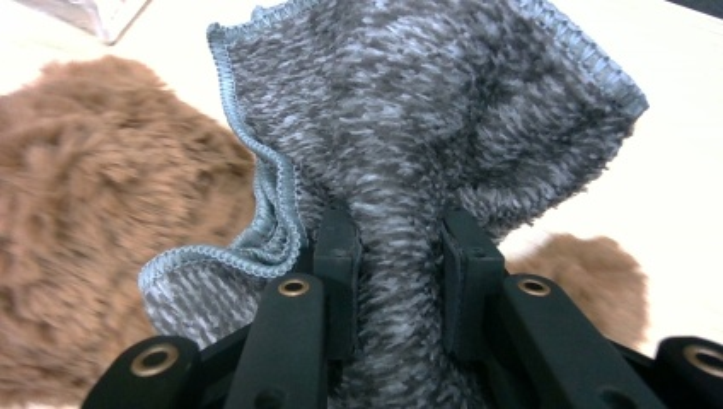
measured depth of the spot at pixel (584,91) ... 8.8 cm.
the spot at pixel (631,106) distance from lens ... 8.7 cm.
the spot at pixel (137,241)-the spot at pixel (432,362) closer to camera ... The spot at pixel (432,362).
the spot at pixel (99,312) observed depth ... 11.4 cm.
the spot at pixel (420,120) vs the spot at pixel (133,282) nearer ... The spot at pixel (420,120).
point-to-point distance the spot at pixel (631,106)–the spot at pixel (432,362) ... 7.6 cm.
